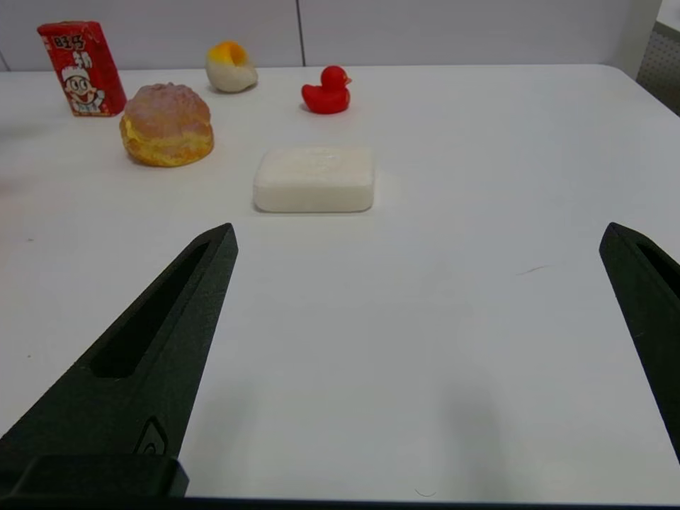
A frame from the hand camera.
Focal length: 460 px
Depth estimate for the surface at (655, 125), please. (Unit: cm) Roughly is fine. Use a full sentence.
The depth at the surface at (655, 125) is 41 cm.

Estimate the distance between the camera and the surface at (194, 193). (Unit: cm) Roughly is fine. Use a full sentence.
The camera sees the surface at (194, 193) at a depth of 37 cm.

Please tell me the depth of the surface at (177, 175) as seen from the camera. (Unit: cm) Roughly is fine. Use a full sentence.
The surface at (177, 175) sits 40 cm from the camera.

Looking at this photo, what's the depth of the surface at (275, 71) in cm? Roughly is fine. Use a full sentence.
Along the camera's viewing axis, the surface at (275, 71) is 61 cm out.

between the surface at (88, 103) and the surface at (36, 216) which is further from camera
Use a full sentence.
Given the surface at (88, 103) and the surface at (36, 216), the farther one from the lens is the surface at (88, 103).

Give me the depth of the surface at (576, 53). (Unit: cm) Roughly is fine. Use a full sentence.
Measured from the camera, the surface at (576, 53) is 56 cm away.

